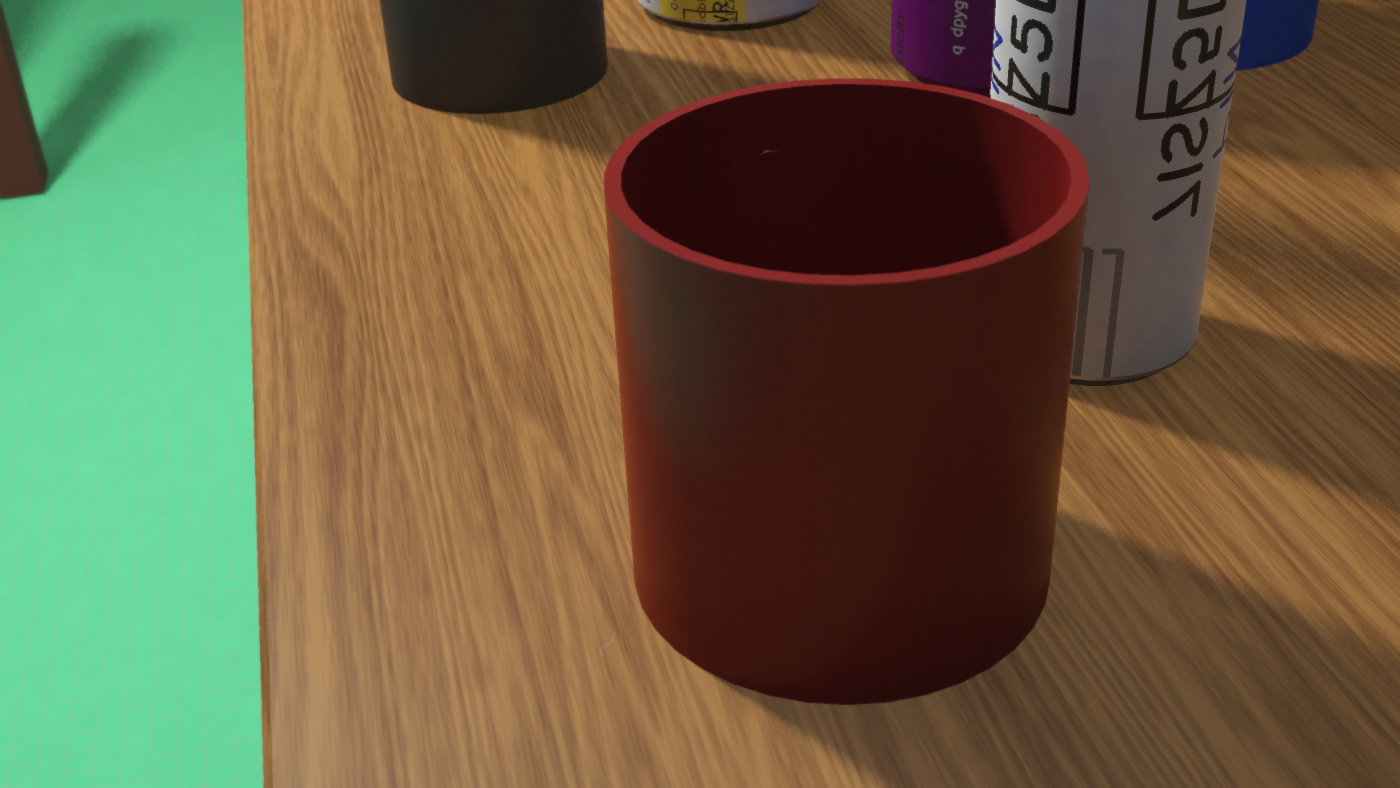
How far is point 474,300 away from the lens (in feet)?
1.41

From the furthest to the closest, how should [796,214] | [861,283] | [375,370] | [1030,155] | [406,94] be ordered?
[406,94]
[375,370]
[796,214]
[1030,155]
[861,283]

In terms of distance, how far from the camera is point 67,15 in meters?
2.63

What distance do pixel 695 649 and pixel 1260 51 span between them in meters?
0.34

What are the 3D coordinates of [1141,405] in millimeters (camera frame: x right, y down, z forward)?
(103, 3, 376)

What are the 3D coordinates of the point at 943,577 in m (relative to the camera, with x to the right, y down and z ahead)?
(0.043, 0.032, 0.284)

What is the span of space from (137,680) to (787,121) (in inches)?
43.04

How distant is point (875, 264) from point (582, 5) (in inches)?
9.31

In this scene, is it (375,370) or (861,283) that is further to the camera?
(375,370)

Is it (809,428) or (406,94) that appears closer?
(809,428)

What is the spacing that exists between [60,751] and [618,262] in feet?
3.54

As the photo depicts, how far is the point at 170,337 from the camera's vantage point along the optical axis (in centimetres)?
172.7

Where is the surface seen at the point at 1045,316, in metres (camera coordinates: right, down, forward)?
(0.057, -0.013, 0.268)

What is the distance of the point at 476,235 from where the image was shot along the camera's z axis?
46.3 cm

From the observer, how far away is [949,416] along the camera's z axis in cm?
26.5

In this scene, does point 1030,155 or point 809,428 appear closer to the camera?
point 809,428

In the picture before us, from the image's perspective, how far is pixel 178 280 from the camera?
1837mm

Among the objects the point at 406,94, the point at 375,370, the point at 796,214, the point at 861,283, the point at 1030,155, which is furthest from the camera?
the point at 406,94

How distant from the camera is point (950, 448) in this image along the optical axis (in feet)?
0.88

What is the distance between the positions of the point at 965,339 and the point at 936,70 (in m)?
0.29

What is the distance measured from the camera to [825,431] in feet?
0.87

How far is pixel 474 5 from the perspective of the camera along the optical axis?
0.52 m

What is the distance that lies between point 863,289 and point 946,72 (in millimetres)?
297
